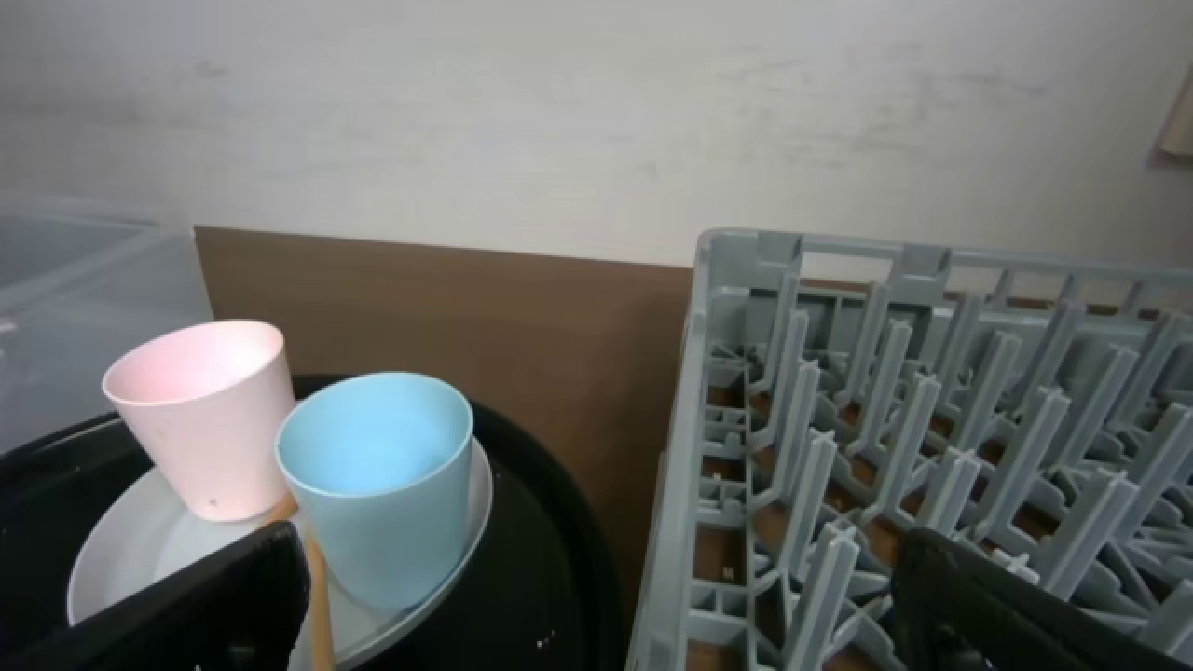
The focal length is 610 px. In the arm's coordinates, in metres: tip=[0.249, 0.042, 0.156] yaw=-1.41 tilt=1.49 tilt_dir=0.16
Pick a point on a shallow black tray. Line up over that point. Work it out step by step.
Shallow black tray: at (528, 616)
Spot straight below the gripper: below the image
Gap right in the image ≈ -0.028 m
Gap up in the image ≈ 0.107 m
Image right, in the arm's axes = (cos(yaw), sin(yaw)) = (cos(-1.41), sin(-1.41)) = (0.160, -0.987)
Image up, in the arm's axes = (-sin(yaw), cos(yaw)) = (0.987, 0.160)
Move = gap right × image right + gap up × image up = -0.028 × (0.160, -0.987) + 0.107 × (0.987, 0.160) = (0.101, 0.045) m
Target = tip + move = (0.249, 0.042) + (0.101, 0.045) = (0.350, 0.087) m
Distance to move = √(0.101² + 0.045²) = 0.111 m
Lined up already (within 0.02 m)? 0.111 ≥ 0.02, so no
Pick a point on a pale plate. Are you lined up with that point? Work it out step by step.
Pale plate: at (151, 539)
Spot straight below the gripper: below the image
Gap right in the image ≈ -0.215 m
Gap up in the image ≈ 0.139 m
Image right, in the arm's axes = (cos(yaw), sin(yaw)) = (cos(-1.41), sin(-1.41)) = (0.160, -0.987)
Image up, in the arm's axes = (-sin(yaw), cos(yaw)) = (0.987, 0.160)
Move = gap right × image right + gap up × image up = -0.215 × (0.160, -0.987) + 0.139 × (0.987, 0.160) = (0.103, 0.234) m
Target = tip + move = (0.249, 0.042) + (0.103, 0.234) = (0.352, 0.276) m
Distance to move = √(0.103² + 0.234²) = 0.256 m
Lined up (within 0.02 m)? 0.256 ≥ 0.02, so no
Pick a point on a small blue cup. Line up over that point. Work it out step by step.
Small blue cup: at (375, 438)
Spot straight below the gripper: below the image
Gap right in the image ≈ -0.100 m
Gap up in the image ≈ 0.152 m
Image right, in the arm's axes = (cos(yaw), sin(yaw)) = (cos(-1.41), sin(-1.41)) = (0.160, -0.987)
Image up, in the arm's axes = (-sin(yaw), cos(yaw)) = (0.987, 0.160)
Move = gap right × image right + gap up × image up = -0.100 × (0.160, -0.987) + 0.152 × (0.987, 0.160) = (0.134, 0.123) m
Target = tip + move = (0.249, 0.042) + (0.134, 0.123) = (0.383, 0.165) m
Distance to move = √(0.134² + 0.123²) = 0.182 m
Lined up already (within 0.02 m)? 0.182 ≥ 0.02, so no
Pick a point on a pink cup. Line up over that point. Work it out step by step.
Pink cup: at (189, 401)
Spot straight below the gripper: below the image
Gap right in the image ≈ -0.173 m
Gap up in the image ≈ 0.143 m
Image right, in the arm's axes = (cos(yaw), sin(yaw)) = (cos(-1.41), sin(-1.41)) = (0.160, -0.987)
Image up, in the arm's axes = (-sin(yaw), cos(yaw)) = (0.987, 0.160)
Move = gap right × image right + gap up × image up = -0.173 × (0.160, -0.987) + 0.143 × (0.987, 0.160) = (0.113, 0.194) m
Target = tip + move = (0.249, 0.042) + (0.113, 0.194) = (0.362, 0.236) m
Distance to move = √(0.113² + 0.194²) = 0.225 m
Lined up already (within 0.02 m)? 0.225 ≥ 0.02, so no
